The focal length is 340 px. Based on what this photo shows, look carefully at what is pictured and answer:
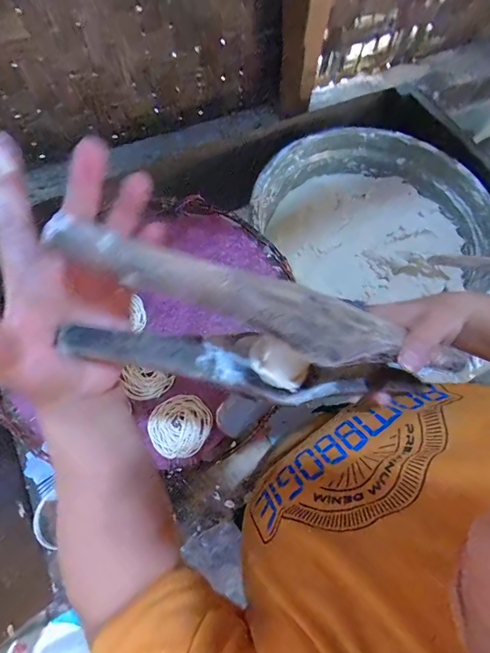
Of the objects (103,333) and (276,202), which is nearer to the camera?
(103,333)

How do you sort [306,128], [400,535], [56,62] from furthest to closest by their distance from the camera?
[306,128] > [56,62] > [400,535]

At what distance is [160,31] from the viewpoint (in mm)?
554

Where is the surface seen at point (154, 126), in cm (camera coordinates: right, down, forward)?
(-18.3, -40.6, 69.1)

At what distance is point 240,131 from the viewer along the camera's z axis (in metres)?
0.74

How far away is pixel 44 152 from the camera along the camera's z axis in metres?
0.64

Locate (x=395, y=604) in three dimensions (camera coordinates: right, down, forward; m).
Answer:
(0.081, 0.148, 0.182)

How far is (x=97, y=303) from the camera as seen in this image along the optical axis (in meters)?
0.22

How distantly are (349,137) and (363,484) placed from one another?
63.0cm

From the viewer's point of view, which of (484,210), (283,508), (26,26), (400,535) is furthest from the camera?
(484,210)

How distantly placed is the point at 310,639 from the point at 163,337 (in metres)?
0.19

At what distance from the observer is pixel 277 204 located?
0.70 meters

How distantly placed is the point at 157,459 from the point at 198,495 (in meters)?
0.22

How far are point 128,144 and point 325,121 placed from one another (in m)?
0.40

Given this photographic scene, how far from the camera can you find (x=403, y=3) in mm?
701

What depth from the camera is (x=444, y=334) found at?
0.28m

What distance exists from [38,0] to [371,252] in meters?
0.62

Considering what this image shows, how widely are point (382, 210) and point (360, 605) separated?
25.19 inches

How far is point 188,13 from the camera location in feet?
1.81

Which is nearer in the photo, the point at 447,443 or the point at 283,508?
the point at 447,443

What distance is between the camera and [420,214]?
2.176ft

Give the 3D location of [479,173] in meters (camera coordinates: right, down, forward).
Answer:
(0.416, -0.272, 0.605)

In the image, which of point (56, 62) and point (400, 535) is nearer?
point (400, 535)
